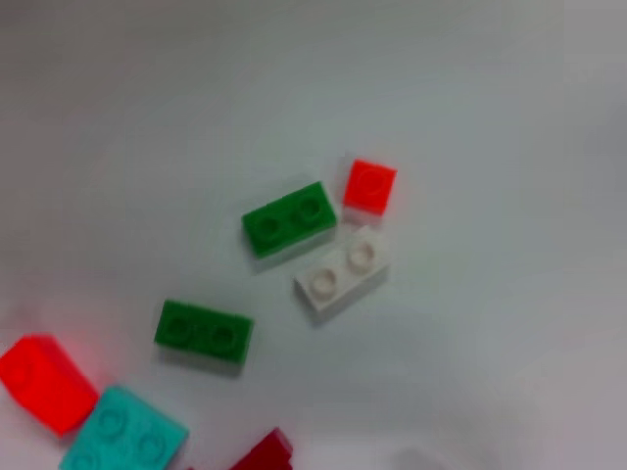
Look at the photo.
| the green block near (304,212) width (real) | 1.6 centimeters |
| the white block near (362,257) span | 3.3 centimeters |
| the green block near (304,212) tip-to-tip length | 3.0 centimeters |
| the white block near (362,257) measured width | 1.5 centimeters |
